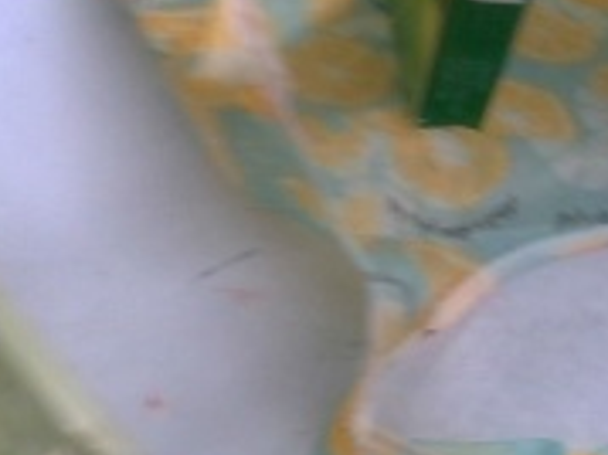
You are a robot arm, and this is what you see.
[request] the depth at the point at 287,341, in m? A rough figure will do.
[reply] 0.22 m
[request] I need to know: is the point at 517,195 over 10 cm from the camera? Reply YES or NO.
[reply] YES
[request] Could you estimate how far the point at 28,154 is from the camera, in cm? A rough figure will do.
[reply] 26 cm
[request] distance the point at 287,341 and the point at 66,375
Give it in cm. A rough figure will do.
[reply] 11 cm
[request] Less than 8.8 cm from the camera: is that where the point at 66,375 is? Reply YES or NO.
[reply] NO
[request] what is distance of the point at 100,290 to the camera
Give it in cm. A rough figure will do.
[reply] 22 cm
